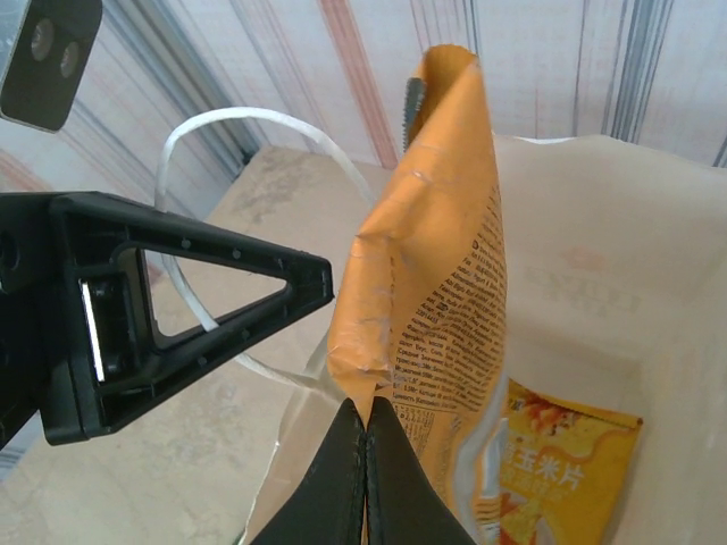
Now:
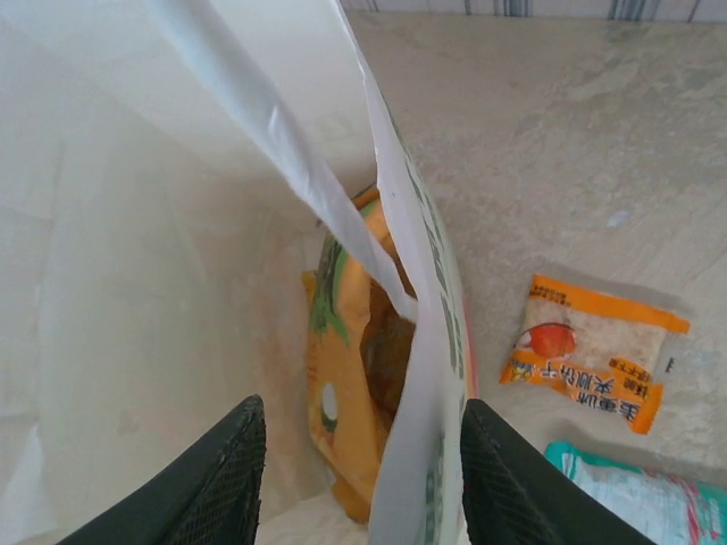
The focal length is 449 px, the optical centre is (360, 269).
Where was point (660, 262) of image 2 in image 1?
out of view
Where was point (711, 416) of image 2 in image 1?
out of view
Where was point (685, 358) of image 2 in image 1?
out of view
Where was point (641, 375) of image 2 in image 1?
out of view
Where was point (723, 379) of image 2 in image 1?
out of view
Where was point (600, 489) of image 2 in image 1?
out of view
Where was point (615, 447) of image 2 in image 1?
out of view
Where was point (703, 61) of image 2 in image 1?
out of view
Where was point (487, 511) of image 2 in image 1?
on the gripper
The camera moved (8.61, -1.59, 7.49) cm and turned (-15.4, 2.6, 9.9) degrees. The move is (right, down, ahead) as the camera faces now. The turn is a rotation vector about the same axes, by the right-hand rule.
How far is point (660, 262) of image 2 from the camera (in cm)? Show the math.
Same point in image 1: out of view, so can't triangulate
Estimated depth: about 29.2 cm
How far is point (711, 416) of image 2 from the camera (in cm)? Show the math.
Same point in image 1: out of view, so can't triangulate
Estimated depth: about 26.4 cm
